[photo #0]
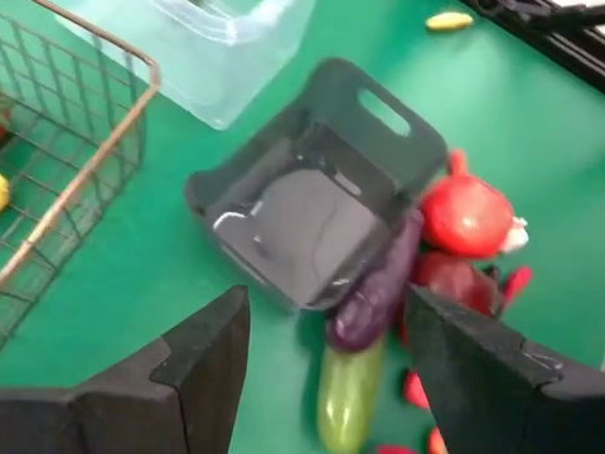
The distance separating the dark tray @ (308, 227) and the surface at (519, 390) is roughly 12.6 inches.
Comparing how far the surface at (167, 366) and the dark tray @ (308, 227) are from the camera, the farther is the dark tray @ (308, 227).
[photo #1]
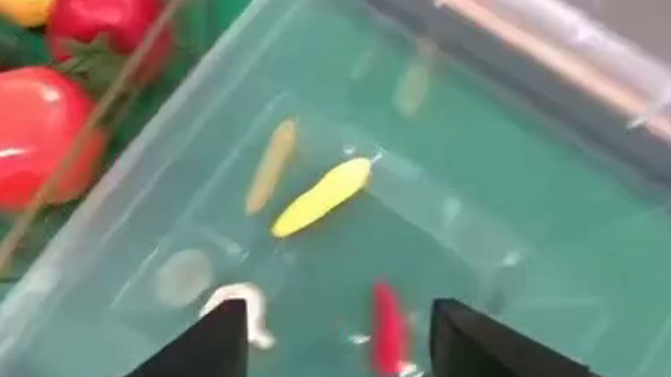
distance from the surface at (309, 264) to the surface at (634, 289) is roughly 6.6 inches
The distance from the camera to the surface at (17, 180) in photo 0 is 13.5 inches.
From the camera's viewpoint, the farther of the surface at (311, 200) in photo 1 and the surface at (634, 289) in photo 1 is the surface at (311, 200) in photo 1.
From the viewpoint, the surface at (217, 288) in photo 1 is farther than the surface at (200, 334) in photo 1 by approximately 9.6 inches.
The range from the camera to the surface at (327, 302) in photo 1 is 13.1 inches.
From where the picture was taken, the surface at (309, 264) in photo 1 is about 13.3 inches away.
